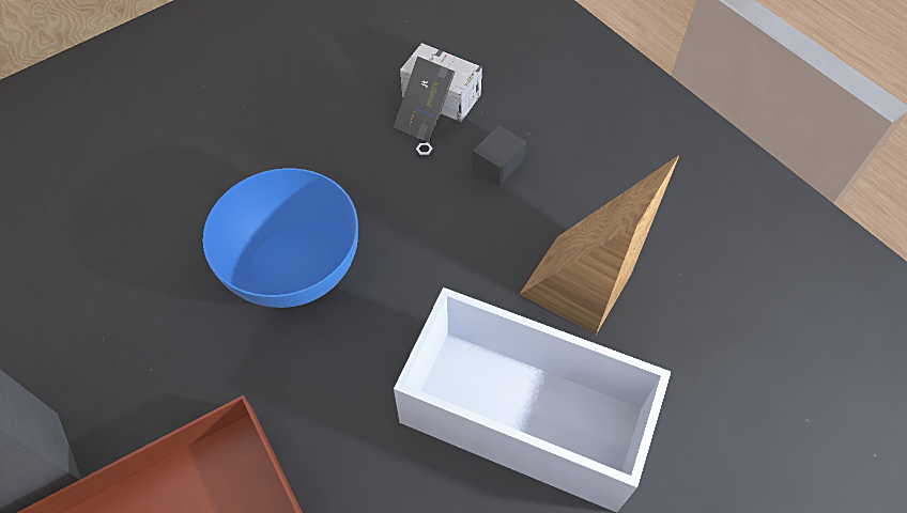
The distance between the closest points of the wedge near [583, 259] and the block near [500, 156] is 8.7 cm.
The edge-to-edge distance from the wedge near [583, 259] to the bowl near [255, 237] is 16.6 cm.
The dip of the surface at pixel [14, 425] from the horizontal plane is 90°.
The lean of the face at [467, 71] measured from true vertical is 90°.
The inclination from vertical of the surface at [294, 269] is 90°.
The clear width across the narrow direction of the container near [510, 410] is 8.8 cm.
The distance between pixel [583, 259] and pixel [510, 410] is 15.4 cm.
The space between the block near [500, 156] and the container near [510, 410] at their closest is 18.0 cm.
